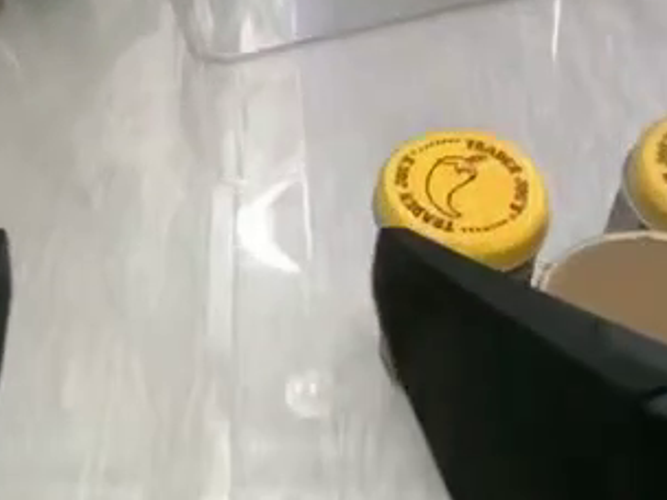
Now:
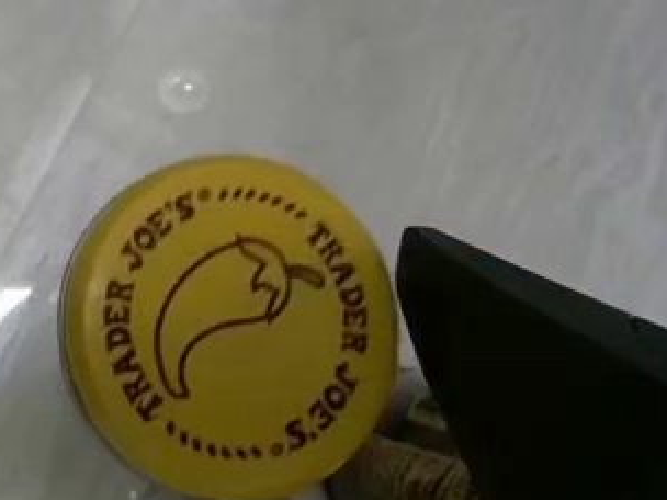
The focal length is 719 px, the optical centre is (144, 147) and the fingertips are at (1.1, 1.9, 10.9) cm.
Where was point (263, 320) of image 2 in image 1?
[471, 179]
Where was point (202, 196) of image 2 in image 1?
[413, 153]
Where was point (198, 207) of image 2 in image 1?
[414, 157]
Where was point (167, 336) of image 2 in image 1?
[437, 200]
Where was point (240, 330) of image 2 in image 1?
[464, 186]
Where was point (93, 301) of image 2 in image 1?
[397, 202]
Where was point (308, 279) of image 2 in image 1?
[478, 159]
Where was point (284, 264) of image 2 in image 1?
[464, 159]
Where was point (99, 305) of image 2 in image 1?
[401, 203]
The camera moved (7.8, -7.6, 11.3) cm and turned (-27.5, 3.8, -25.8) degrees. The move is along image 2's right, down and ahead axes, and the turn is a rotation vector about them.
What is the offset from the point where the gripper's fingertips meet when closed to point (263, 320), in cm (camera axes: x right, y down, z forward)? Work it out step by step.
Match in image 1: (471, 179)
Lens distortion: small
With the camera's turn undone = (471, 179) rotated by (27.5, -3.8, 25.8) degrees = (461, -30)
Parallax in y = -30 - 320 = -350 px
Pixels from centre = -30 - 147 = -177 px
Depth = (focal length × move down - pixels from centre × move ahead) / parallax = (719 × (-7.6) - (-177) × 11.3) / (-350) = (-5464.4 - (-2000.1)) / (-350) = -3464.3 / (-350) = 9.9 cm
Right of the camera = (x - centre x) × depth / focal length = (263 - 144) × 9.9 / 719 = 1.6 cm
Down from the camera = (y - centre y) × depth / focal length = (320 - 147) × 9.9 / 719 = 2.4 cm
Offset = (right, down, depth) - fingertips = (1.6, 2.4, 9.9) - (1.1, 1.9, 10.9) = (0.5, 0.5, -1.0) cm
Between the fingers? yes
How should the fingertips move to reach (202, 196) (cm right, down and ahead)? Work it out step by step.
Match in image 1: (413, 153)
Lens distortion: small
With the camera's turn undone = (413, 153) rotated by (27.5, -3.8, 25.8) degrees = (428, -82)
Parallax in y = -82 - 196 = -278 px
Pixels from centre = -82 - 147 = -229 px
Depth = (focal length × move down - pixels from centre × move ahead) / parallax = (719 × (-7.6) - (-229) × 11.3) / (-278) = (-5464.4 - (-2587.7)) / (-278) = -2876.7 / (-278) = 10.3 cm
Right of the camera = (x - centre x) × depth / focal length = (202 - 144) × 10.3 / 719 = 0.8 cm
Down from the camera = (y - centre y) × depth / focal length = (196 - 147) × 10.3 / 719 = 0.7 cm
Offset = (right, down, depth) - fingertips = (0.8, 0.7, 10.3) - (1.1, 1.9, 10.9) = (-0.3, -1.2, -0.6) cm
Between the fingers? maybe
